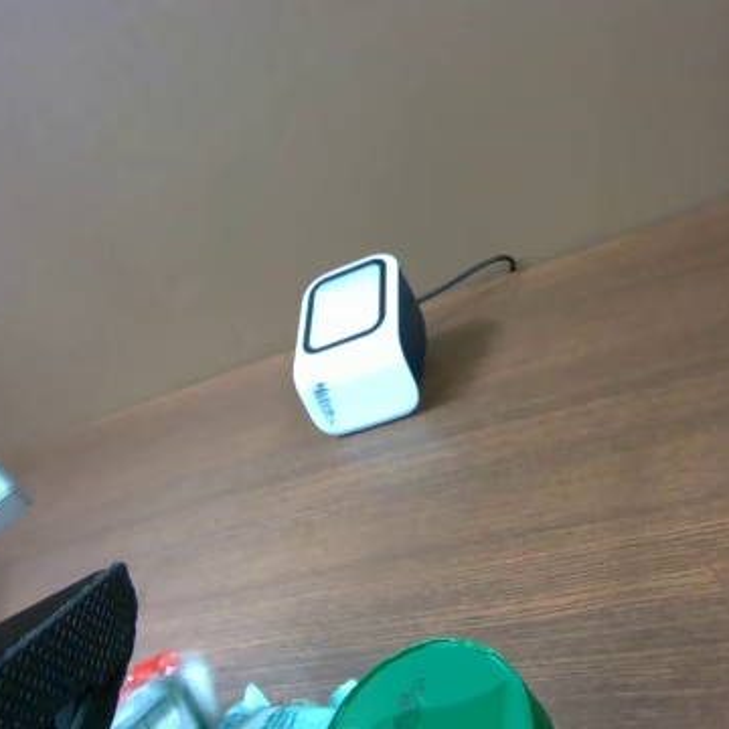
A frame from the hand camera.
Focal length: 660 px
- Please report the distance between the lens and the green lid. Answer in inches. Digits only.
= 7.4
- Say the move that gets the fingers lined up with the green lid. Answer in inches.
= left 0.1, down 3.6
